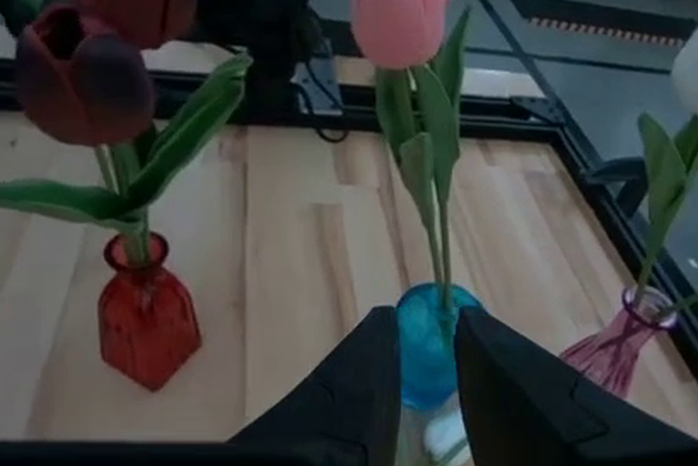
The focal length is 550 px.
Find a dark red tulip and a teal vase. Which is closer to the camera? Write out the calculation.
Dark red tulip: pixel (84, 79), depth ~ 13.4 cm
Teal vase: pixel (429, 366), depth ~ 36.5 cm
Compare the depths: 13.4 < 36.5
Closer to the camera: dark red tulip
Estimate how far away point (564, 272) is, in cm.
54.1
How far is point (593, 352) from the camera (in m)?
0.360
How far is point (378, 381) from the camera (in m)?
0.072
